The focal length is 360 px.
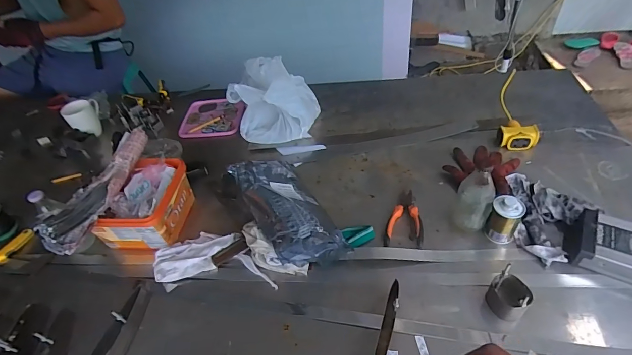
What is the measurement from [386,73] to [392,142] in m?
1.180

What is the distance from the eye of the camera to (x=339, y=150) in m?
0.975

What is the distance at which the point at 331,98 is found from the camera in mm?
1154

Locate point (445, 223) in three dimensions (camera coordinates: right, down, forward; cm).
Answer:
(28.2, 9.9, 77.3)

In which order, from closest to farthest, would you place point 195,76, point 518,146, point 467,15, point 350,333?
1. point 350,333
2. point 518,146
3. point 195,76
4. point 467,15

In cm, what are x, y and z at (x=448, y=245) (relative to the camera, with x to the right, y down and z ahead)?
(27.3, 14.0, 73.5)

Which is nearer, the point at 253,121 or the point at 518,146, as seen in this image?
the point at 518,146

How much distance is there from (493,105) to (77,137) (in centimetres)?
122.4

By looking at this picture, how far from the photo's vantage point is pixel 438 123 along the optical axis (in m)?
0.989

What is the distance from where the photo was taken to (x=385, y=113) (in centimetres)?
107.2

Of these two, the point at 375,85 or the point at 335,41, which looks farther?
the point at 335,41

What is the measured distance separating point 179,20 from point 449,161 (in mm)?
1471

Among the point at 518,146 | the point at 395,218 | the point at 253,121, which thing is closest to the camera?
the point at 395,218

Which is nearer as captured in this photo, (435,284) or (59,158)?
(435,284)

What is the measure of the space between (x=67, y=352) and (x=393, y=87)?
1.063 meters

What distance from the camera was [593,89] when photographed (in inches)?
83.89

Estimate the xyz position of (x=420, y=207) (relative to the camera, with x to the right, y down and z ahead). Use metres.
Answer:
(0.237, 0.068, 0.809)

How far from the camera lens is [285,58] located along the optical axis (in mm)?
2062

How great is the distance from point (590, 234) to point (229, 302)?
2.245 feet

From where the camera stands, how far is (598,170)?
2.724 ft

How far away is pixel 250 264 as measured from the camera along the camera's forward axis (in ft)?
2.423

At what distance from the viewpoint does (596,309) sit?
622 mm

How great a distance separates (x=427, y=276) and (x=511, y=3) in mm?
1784
